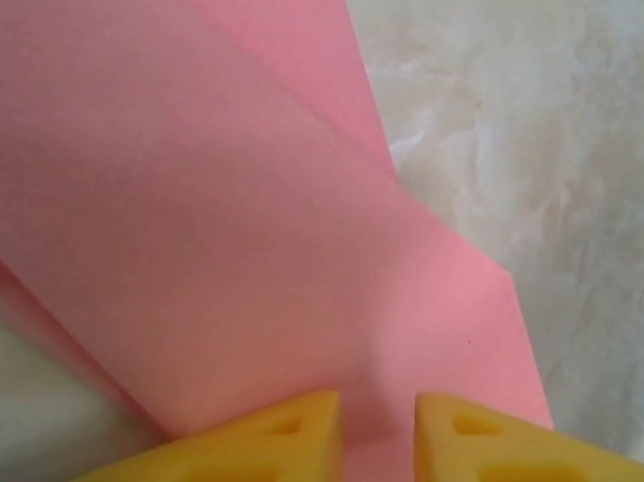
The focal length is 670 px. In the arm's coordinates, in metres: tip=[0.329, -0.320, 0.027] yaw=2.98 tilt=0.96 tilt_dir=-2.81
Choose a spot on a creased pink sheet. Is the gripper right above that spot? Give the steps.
Creased pink sheet: pixel (182, 192)
Where the gripper would land: (360, 416)
Gap right in the image ≈ -0.028 m
Gap up in the image ≈ 0.034 m
Image right, in the arm's axes = (cos(yaw), sin(yaw)) = (cos(2.98), sin(2.98)) = (-0.987, 0.161)
Image up, in the arm's axes = (-sin(yaw), cos(yaw)) = (-0.161, -0.987)
Move = gap right * image right + gap up * image up = -0.028 * (-0.987, 0.161) + 0.034 * (-0.161, -0.987) = (0.022, -0.038) m
New position = tip + move = (0.329, -0.320) + (0.022, -0.038) = (0.351, -0.358) m
Distance to move = sqrt(0.022^2 + (-0.038)^2) = 0.044 m
Lined up (within 0.02 m)? 0.044 >= 0.02, so no
